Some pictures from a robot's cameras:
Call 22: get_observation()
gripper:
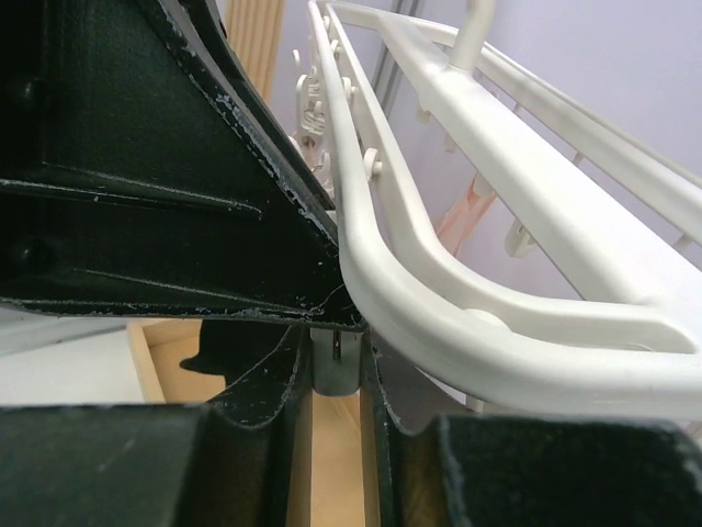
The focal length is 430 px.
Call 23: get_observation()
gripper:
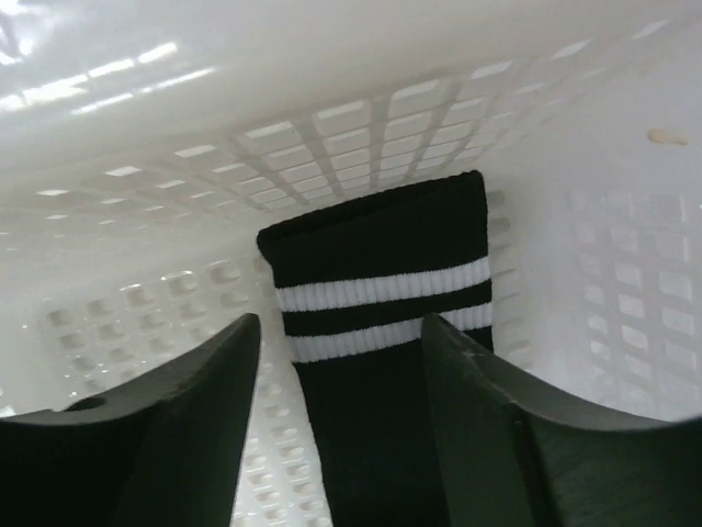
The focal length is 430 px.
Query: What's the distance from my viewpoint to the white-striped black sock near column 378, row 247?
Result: The picture puts the white-striped black sock near column 378, row 247 at a depth of 14.4 centimeters.
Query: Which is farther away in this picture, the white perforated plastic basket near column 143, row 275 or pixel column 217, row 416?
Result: Given the white perforated plastic basket near column 143, row 275 and pixel column 217, row 416, the farther one from the lens is the white perforated plastic basket near column 143, row 275.
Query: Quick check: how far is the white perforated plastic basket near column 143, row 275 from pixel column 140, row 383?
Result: The 3D distance between the white perforated plastic basket near column 143, row 275 and pixel column 140, row 383 comes to 7.1 centimeters.
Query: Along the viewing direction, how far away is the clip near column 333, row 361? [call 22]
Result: Relative to the camera, the clip near column 333, row 361 sits at a depth of 11.9 centimeters.
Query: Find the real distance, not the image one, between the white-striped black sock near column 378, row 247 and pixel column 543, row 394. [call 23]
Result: The straight-line distance between the white-striped black sock near column 378, row 247 and pixel column 543, row 394 is 7.5 centimeters.
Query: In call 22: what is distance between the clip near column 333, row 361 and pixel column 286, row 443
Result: The distance separating the clip near column 333, row 361 and pixel column 286, row 443 is roughly 5.8 centimeters.
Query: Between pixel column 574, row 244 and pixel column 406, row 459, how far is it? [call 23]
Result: The 3D distance between pixel column 406, row 459 and pixel column 574, row 244 comes to 10.2 centimeters.
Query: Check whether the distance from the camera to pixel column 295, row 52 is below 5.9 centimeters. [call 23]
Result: No
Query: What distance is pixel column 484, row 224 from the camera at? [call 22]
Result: The camera sees pixel column 484, row 224 at a depth of 55.4 centimeters.
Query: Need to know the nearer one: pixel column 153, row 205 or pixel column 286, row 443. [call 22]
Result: Of the two, pixel column 153, row 205 and pixel column 286, row 443, the one nearest the camera is pixel column 286, row 443.
